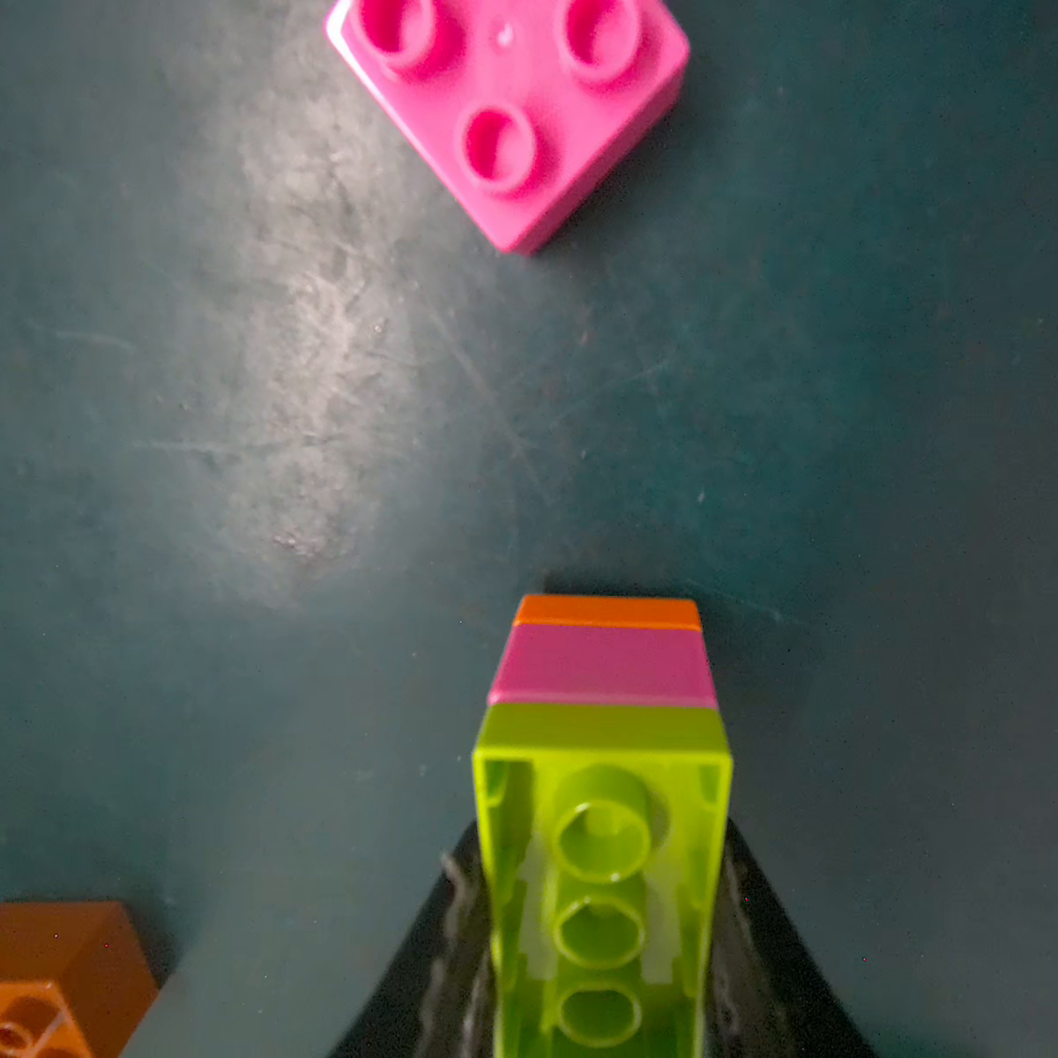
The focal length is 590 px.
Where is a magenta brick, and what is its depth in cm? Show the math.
Location: (562, 663)
Edges: (500, 664), (709, 667)
Span in the image = sqrt((709 - 500)^2 + (667 - 664)^2) = 209 px
Real span ≈ 3.2 cm
Distance = focal length * real span / span in the image = 590 * 3.2 / 209 = 9.0 cm
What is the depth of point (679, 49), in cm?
7.0
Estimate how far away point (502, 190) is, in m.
0.07
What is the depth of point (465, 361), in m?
0.10
